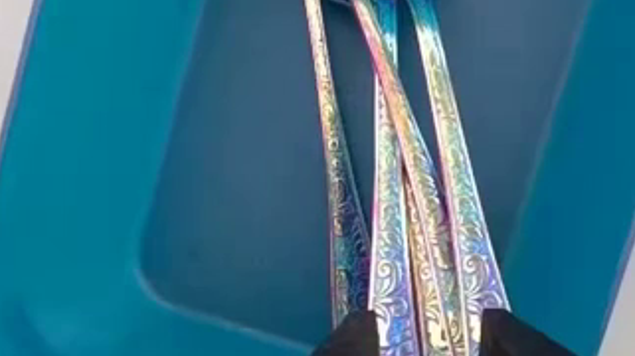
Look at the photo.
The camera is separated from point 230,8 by 19.7 cm.
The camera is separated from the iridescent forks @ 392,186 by 14.6 cm.
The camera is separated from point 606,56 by 16.8 cm.
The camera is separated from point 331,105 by 18.7 cm.
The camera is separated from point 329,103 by 18.7 cm.
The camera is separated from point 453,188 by 14.3 cm.
